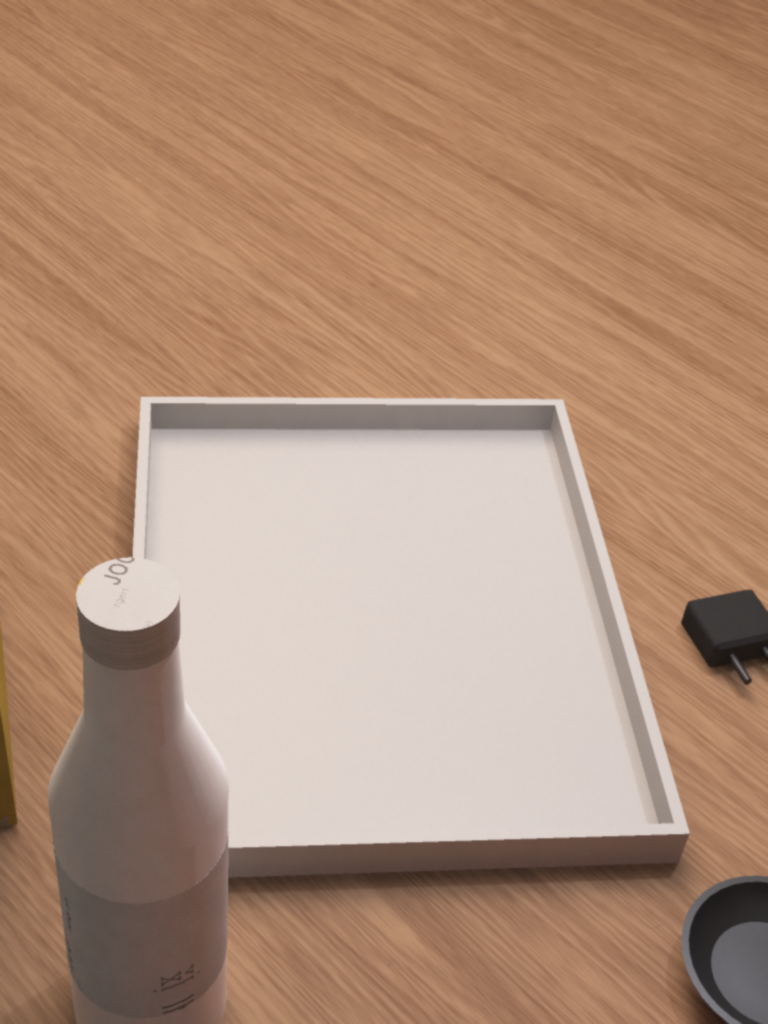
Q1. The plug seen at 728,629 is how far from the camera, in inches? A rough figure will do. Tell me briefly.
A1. Depth: 29 inches.

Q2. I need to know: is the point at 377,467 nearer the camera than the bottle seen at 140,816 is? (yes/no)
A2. no

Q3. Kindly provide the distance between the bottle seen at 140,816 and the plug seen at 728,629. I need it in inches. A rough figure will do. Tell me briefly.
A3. My estimate is 15 inches.

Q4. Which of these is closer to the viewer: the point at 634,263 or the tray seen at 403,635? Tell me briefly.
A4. Should be the tray seen at 403,635.

